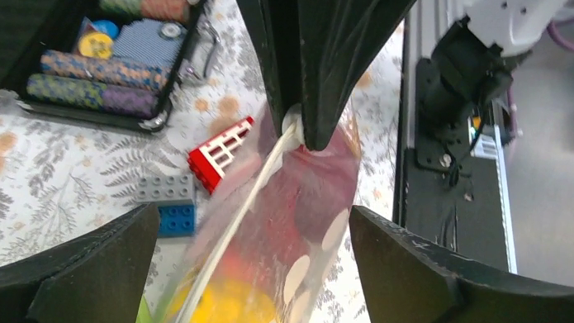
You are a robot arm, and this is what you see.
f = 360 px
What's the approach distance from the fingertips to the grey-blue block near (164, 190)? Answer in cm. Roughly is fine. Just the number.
16
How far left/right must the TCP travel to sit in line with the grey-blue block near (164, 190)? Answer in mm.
105 left
